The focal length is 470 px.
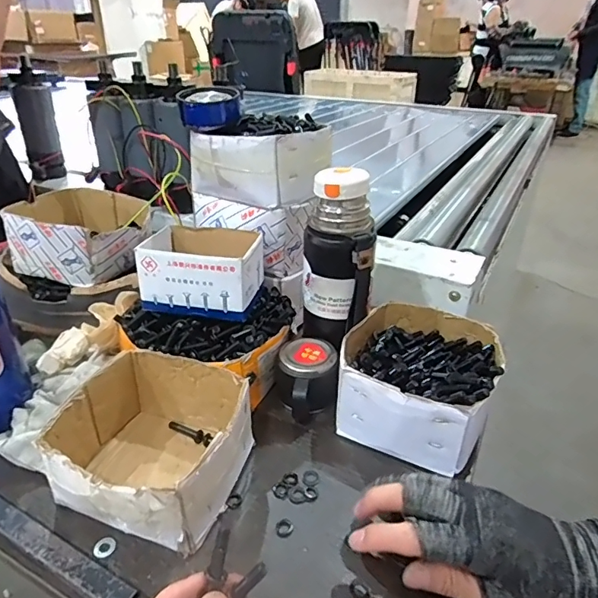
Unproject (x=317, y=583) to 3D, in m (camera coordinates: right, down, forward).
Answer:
(0.014, 0.207, 0.341)

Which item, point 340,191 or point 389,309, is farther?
point 389,309

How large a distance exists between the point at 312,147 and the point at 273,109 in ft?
5.730

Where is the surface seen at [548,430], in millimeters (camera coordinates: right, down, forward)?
(828, 435, 1551)

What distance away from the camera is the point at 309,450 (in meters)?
0.451

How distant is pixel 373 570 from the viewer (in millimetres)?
349

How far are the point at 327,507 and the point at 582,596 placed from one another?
185 millimetres

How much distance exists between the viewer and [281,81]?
2483mm

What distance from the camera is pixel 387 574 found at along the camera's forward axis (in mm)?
347

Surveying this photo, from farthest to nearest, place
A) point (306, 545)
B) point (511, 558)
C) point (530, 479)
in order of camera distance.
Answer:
point (530, 479) → point (306, 545) → point (511, 558)

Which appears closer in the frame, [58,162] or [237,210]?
[237,210]

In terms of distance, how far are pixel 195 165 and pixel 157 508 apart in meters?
0.376

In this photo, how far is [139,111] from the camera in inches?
30.84

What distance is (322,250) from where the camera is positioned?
0.478 meters

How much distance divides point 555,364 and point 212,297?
156.8 cm

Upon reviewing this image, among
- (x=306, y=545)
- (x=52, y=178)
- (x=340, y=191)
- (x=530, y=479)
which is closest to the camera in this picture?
(x=306, y=545)

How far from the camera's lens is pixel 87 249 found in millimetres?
569

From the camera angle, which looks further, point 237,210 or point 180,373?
point 237,210

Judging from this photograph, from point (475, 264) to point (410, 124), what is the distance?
5.367ft

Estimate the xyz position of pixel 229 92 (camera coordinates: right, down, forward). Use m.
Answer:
(-0.079, -0.234, 0.530)

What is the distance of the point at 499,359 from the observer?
45.3 centimetres

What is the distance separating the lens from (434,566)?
31.5 cm

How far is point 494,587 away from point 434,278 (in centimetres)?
40.5
